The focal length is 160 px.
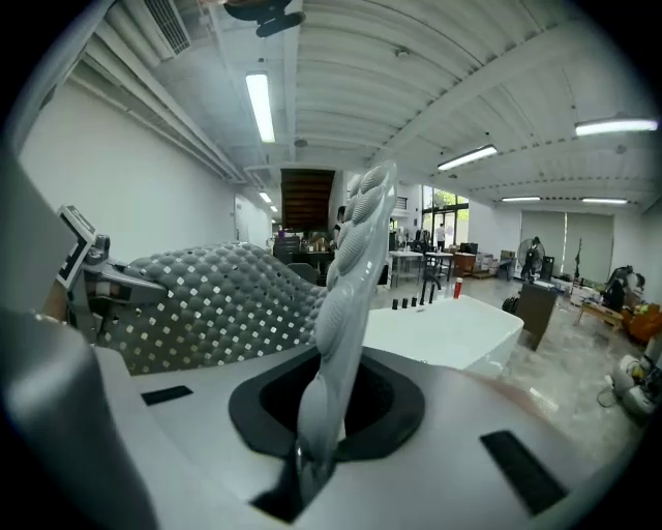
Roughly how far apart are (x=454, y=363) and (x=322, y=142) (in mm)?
3276

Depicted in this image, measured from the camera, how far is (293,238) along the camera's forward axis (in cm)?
316.4

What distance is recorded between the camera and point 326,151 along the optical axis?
2682 millimetres

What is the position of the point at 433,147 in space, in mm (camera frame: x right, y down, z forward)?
(1875, -2158, 2132)

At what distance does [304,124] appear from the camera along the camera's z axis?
180.4cm

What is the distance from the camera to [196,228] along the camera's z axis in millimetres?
2086

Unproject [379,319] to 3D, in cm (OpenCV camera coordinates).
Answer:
(35.2, 38.5, 107.8)

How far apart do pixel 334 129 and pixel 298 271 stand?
2.215 m

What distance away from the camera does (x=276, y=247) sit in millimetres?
3115

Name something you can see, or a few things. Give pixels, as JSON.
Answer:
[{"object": "bathtub", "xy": [445, 327]}, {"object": "mat", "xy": [208, 301]}]

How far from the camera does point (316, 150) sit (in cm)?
263.6

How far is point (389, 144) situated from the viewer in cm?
220.1

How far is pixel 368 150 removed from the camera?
259.3 cm
